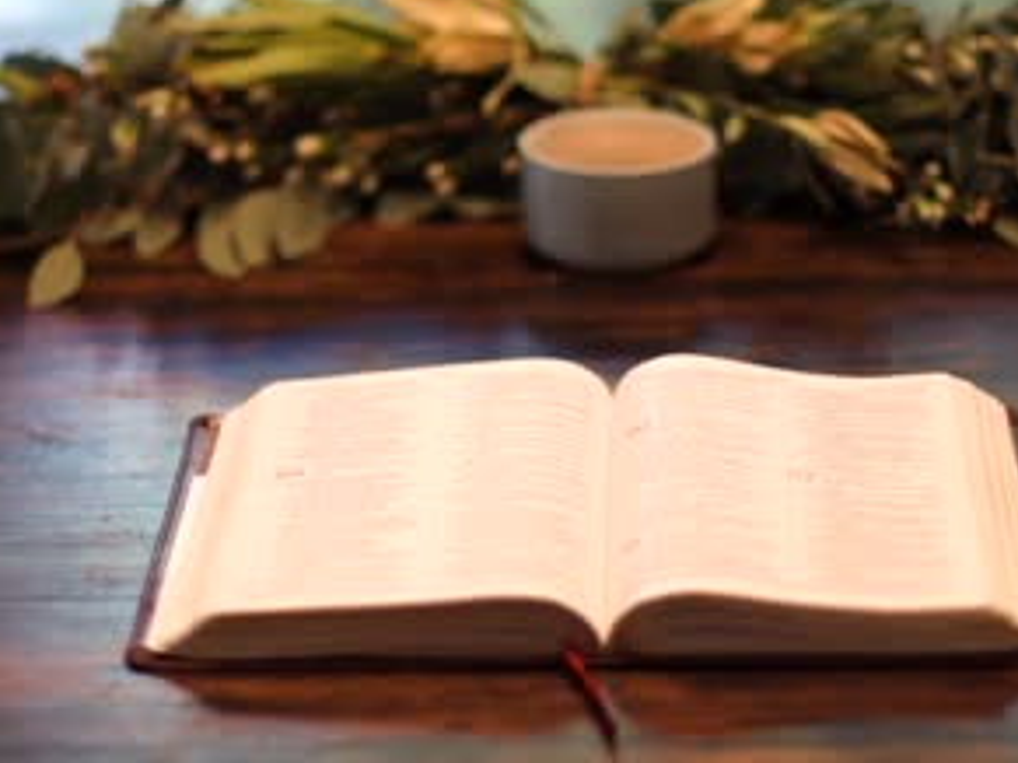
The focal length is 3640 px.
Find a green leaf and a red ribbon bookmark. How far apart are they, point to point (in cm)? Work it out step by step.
Green leaf: at (292, 64), depth ≈ 155.1 cm
Red ribbon bookmark: at (592, 698), depth ≈ 118.9 cm
Difference across the image ≈ 26.2 cm
Depth difference = 155.1 − 118.9 = 36.2 cm
Distance = √(difference across the image² + depth difference²) = √(26.2² + 36.2²) = 44.7 cm
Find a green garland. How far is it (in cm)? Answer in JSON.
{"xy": [491, 64], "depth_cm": 154.6}
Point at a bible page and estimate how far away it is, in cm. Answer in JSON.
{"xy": [411, 491], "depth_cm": 125.9}
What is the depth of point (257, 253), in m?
1.512
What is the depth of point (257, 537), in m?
1.245
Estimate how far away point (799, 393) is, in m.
1.325
